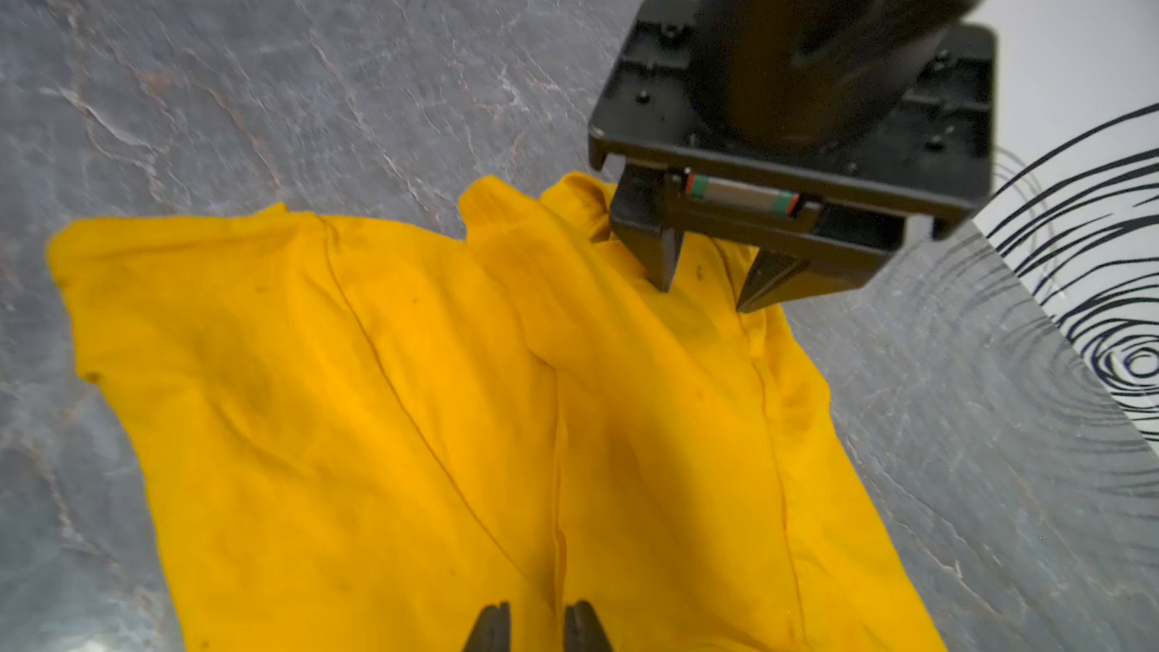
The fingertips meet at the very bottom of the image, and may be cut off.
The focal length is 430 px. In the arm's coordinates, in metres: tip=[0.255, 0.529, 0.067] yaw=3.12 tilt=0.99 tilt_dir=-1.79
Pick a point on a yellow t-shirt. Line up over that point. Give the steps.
Yellow t-shirt: pixel (432, 427)
Spot straight below the gripper: (495, 625)
Error right in the image ≈ -0.028 m
Error up in the image ≈ 0.056 m
Image right, in the arm's axes = (cos(yaw), sin(yaw)) = (cos(3.12), sin(3.12)) = (-1.000, 0.022)
Image up, in the arm's axes = (-sin(yaw), cos(yaw)) = (-0.022, -1.000)
Move = error right · image right + error up · image up = -0.028 · (-1.000, 0.022) + 0.056 · (-0.022, -1.000) = (0.027, -0.057) m
Goal = tip + move = (0.255, 0.529) + (0.027, -0.057) = (0.282, 0.472) m
Distance to move = √(0.027² + (-0.057)²) = 0.063 m
Lined up before moving (within 0.02 m)? 0.063 ≥ 0.02, so no
